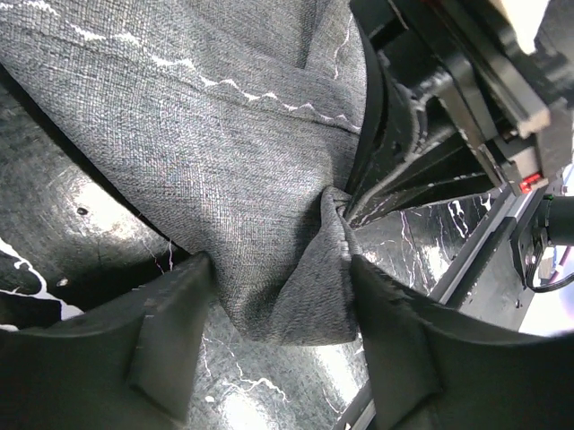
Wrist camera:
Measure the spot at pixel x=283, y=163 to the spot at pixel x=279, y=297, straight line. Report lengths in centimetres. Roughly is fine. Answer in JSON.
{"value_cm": 6}
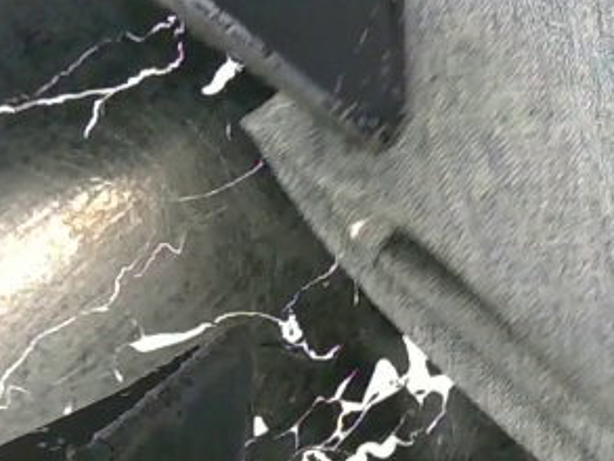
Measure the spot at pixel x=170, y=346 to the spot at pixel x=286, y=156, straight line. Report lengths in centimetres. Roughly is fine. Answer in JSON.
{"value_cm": 6}
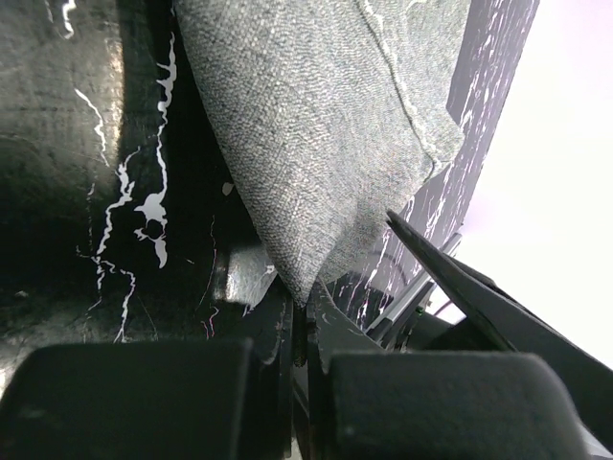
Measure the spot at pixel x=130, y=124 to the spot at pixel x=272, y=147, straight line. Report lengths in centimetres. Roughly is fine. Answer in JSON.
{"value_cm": 4}
